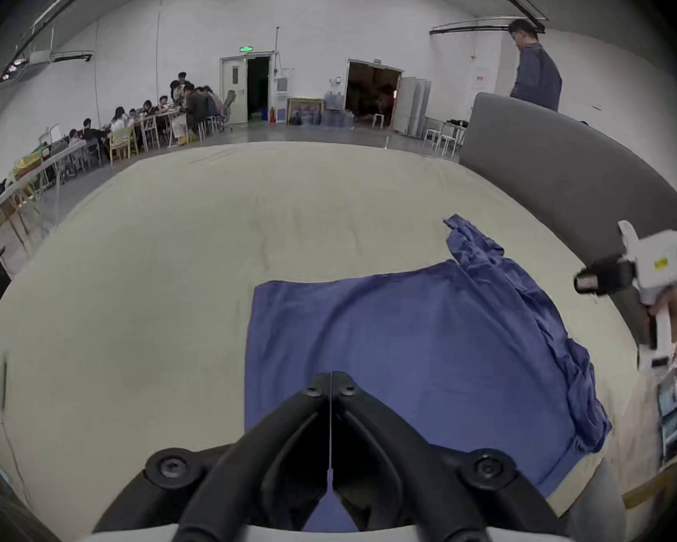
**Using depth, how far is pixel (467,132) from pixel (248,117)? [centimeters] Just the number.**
663

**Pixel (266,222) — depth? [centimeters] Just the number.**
43

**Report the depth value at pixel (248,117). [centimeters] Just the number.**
538

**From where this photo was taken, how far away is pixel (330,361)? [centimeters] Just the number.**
23

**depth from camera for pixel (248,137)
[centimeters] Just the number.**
370

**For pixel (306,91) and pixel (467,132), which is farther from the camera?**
pixel (306,91)

